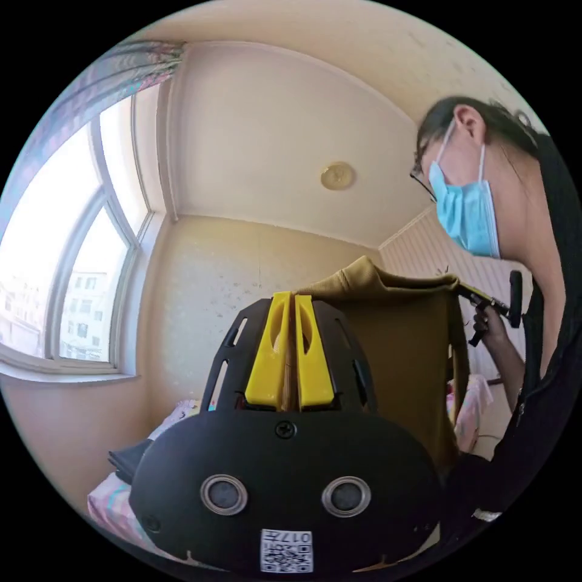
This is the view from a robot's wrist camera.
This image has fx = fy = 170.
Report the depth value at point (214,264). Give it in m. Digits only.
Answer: 2.23
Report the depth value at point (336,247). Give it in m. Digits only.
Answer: 3.14
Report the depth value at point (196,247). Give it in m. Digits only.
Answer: 2.21
